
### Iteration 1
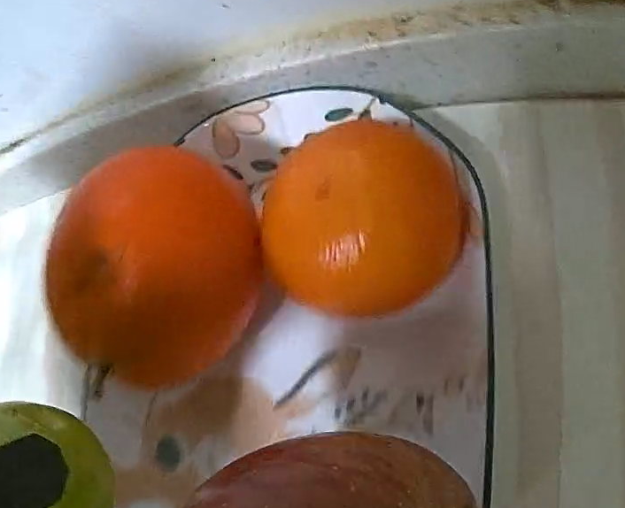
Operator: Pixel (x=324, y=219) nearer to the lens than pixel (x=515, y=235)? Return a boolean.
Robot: True
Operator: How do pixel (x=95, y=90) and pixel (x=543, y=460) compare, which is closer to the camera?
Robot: Pixel (x=543, y=460)
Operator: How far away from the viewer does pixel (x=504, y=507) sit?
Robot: 15.9 centimetres
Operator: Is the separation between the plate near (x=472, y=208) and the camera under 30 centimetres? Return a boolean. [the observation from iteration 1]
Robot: True

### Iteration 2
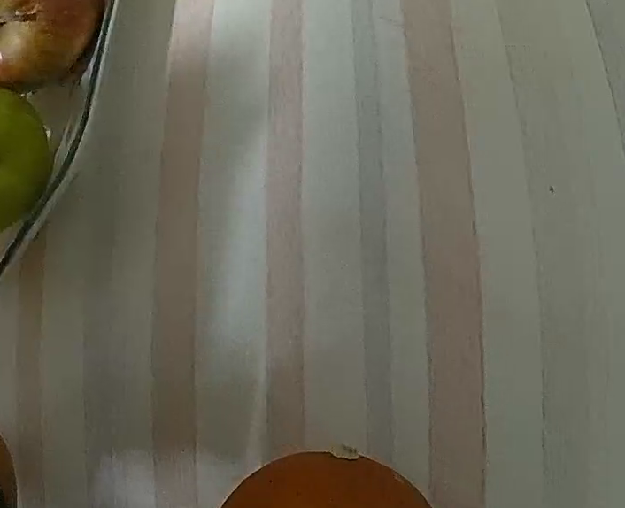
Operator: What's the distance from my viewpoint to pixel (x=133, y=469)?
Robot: 15.5 centimetres
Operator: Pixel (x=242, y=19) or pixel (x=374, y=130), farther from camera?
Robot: Pixel (x=242, y=19)
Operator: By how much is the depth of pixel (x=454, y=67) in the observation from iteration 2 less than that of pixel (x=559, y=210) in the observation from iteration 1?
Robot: 3.5 centimetres
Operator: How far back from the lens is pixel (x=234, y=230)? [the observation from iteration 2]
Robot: 16.1 centimetres
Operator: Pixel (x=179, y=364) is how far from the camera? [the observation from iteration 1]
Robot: 16.7 centimetres
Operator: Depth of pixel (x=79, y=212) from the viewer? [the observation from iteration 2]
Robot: 18.3 centimetres
